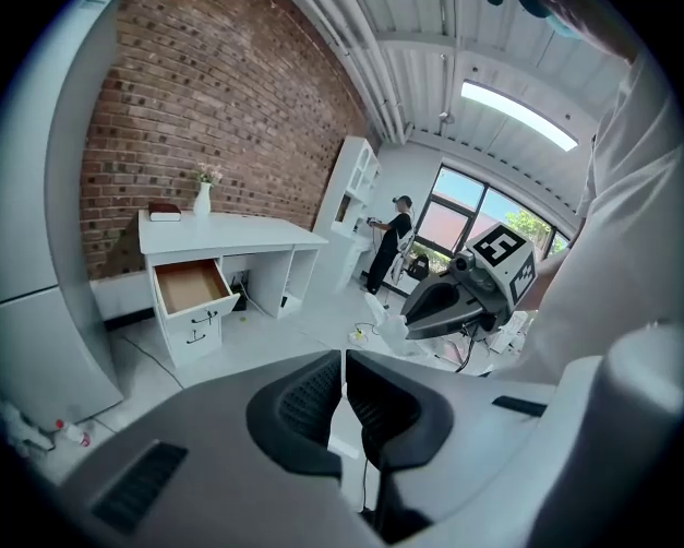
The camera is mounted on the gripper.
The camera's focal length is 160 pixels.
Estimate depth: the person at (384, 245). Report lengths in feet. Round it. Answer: 8
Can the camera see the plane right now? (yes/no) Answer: No
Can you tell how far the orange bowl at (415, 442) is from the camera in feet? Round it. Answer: Not in this picture
